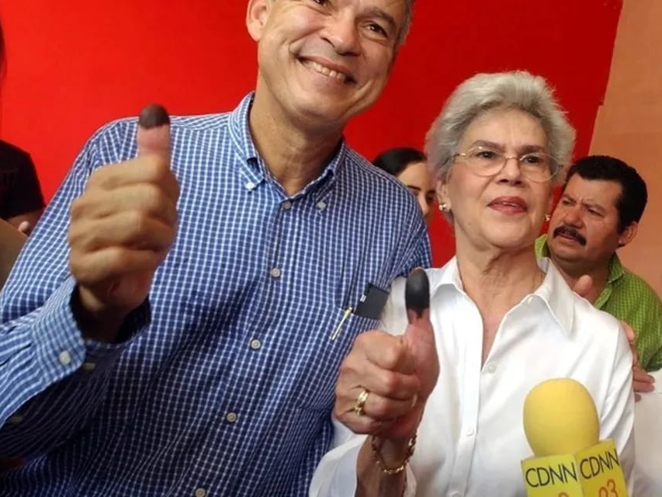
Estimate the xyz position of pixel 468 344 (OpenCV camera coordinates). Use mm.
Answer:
(217, 152, 1266)

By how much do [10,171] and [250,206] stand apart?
3.00 ft

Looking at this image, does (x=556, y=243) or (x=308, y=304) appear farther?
(x=556, y=243)

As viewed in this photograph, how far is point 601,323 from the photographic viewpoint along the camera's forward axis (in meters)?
1.30

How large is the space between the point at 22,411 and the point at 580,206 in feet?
6.54

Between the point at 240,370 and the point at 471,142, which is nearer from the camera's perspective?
the point at 240,370

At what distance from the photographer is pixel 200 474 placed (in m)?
1.10

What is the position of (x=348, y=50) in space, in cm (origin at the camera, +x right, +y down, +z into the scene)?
(2, -27, 112)

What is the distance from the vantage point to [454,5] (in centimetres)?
294

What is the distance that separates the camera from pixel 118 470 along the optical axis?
1071 millimetres

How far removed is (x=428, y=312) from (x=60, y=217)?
1.67ft

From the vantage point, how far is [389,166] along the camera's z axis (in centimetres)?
261

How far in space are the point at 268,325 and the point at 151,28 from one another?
60.8 inches

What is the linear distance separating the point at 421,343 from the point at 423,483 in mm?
440

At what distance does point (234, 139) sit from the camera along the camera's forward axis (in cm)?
117

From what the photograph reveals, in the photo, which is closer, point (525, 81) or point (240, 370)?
point (240, 370)

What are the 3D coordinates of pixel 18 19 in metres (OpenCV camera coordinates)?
(-0.87, -0.63, 2.22)

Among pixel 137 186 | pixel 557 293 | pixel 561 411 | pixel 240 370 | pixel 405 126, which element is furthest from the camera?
pixel 405 126

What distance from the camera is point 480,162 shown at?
136 cm

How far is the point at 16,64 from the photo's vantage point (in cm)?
224

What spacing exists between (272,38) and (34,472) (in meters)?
0.68

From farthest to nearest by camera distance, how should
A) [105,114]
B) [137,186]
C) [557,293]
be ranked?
[105,114]
[557,293]
[137,186]

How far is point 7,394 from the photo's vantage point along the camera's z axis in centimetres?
88
